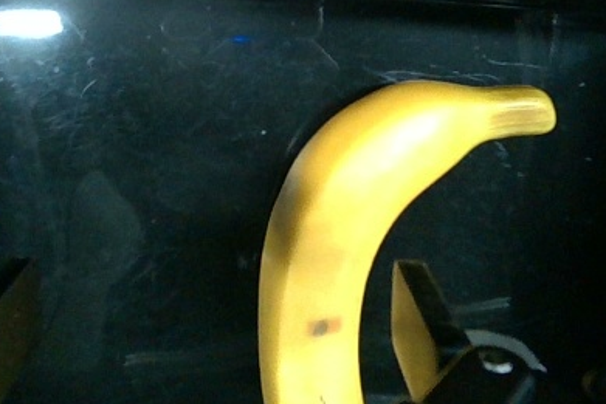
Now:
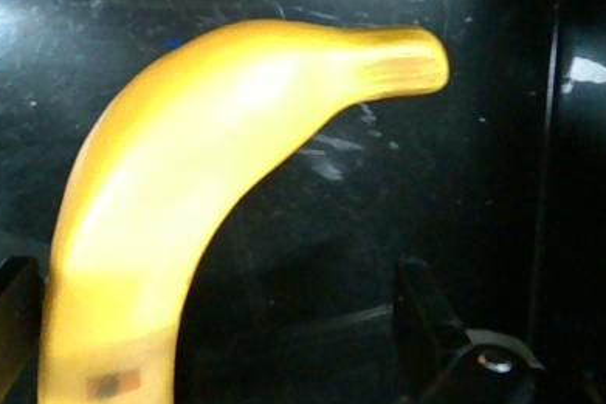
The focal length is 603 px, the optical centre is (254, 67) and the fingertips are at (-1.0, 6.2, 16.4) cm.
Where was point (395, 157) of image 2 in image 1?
[520, 183]
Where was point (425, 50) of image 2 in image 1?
[540, 104]
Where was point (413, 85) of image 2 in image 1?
[530, 129]
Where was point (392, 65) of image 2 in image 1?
[515, 115]
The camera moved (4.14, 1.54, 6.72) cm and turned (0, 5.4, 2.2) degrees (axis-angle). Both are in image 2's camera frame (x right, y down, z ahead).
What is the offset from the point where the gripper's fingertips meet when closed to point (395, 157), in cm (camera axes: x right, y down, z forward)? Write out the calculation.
Same point in image 1: (520, 183)
Lens distortion: small
With the camera's turn undone = (520, 183) rotated by (0, -5.4, -2.2) degrees = (459, 170)
Parallax in x = 459 - 395 = 64 px
Pixels from centre = 459 - 254 = 205 px
Depth = (focal length * move right - pixels from centre * move ahead) / parallax = (603 * 4.14 - 205 * 6.72) / 64 = (2496.42 - 1377.6) / 64 = 1118.82 / 64 = 17.5 cm
Right of the camera = (x - centre x) * depth / focal length = (395 - 254) * 17.5 / 603 = 4.1 cm
Down from the camera = (y - centre y) * depth / focal length = (157 - 67) * 17.5 / 603 = 2.6 cm
From the fingertips = (right, down, depth) - fingertips = (4.1, 2.6, 17.5) - (-1.0, 6.2, 16.4) = (5.1, -3.6, 1.1) cm
Between the fingers? no
